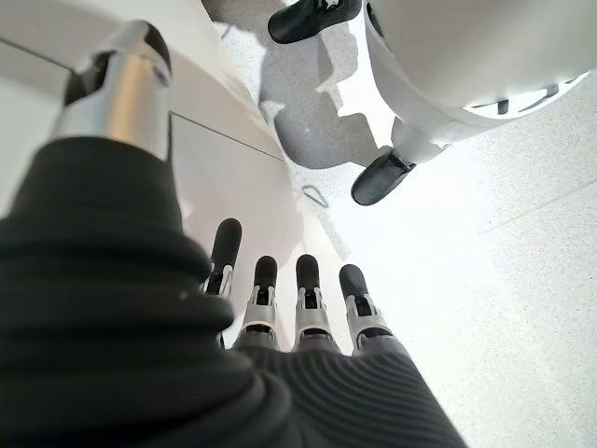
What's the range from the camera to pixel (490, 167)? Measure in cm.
53.6cm
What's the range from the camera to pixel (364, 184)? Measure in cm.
57.0cm
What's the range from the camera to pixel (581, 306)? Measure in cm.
50.3cm
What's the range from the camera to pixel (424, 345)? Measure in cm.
55.3cm
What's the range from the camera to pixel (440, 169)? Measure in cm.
54.8cm
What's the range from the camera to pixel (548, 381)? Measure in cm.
51.2cm
